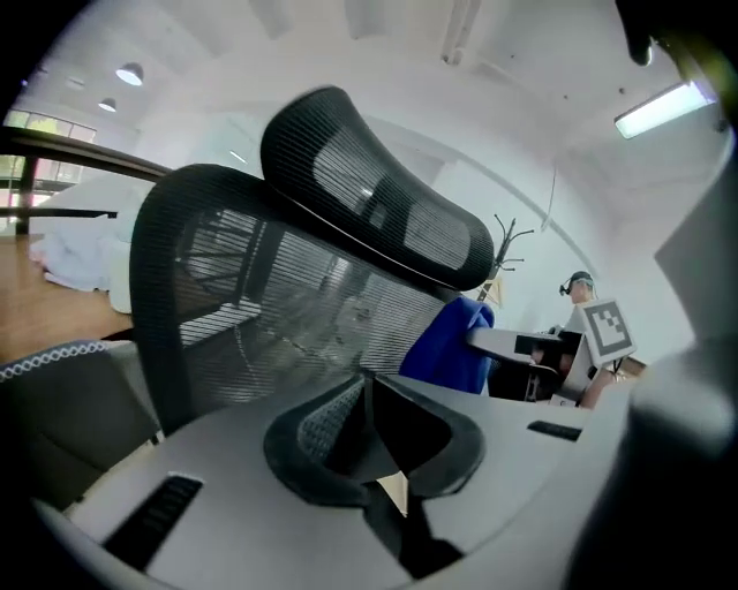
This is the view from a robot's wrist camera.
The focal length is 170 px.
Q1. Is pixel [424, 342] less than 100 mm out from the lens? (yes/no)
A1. no

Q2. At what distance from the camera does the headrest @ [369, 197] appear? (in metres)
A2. 0.178 m from the camera.

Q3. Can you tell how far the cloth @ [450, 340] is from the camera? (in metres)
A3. It's 0.187 m away.

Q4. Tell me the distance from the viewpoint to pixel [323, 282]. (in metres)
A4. Estimated at 0.189 m.

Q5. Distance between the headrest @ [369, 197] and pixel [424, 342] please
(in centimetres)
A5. I get 18.1 cm.

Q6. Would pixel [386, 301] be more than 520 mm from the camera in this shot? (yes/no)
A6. no

